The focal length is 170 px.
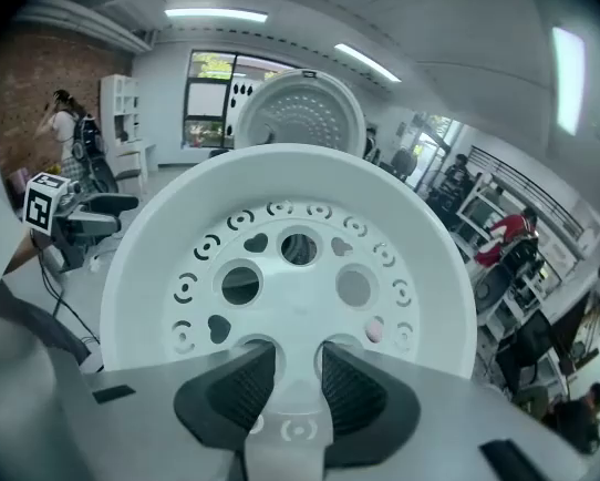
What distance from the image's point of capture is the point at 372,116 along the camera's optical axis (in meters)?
3.48

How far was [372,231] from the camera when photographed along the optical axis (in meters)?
0.14

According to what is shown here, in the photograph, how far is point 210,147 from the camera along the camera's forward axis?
11.063 ft

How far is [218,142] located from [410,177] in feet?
16.41

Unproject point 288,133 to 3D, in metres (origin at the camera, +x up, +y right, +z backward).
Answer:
(0.206, -0.022, -0.297)

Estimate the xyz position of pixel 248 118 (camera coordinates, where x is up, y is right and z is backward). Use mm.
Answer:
(254, -105, -303)

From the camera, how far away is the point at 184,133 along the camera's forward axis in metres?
2.94

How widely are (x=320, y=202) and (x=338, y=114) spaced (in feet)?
0.69

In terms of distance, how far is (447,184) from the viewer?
2.41 meters

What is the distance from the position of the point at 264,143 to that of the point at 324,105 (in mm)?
139

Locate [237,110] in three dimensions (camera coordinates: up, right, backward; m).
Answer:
(2.859, -1.339, -3.096)

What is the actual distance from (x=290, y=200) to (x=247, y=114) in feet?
0.95

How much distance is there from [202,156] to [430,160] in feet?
18.49

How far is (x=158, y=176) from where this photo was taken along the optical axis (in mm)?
2654

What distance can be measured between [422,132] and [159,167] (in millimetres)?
6667

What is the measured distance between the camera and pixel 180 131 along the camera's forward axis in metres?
2.84

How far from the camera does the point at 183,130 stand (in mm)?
2873

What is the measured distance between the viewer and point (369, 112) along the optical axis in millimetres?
3394
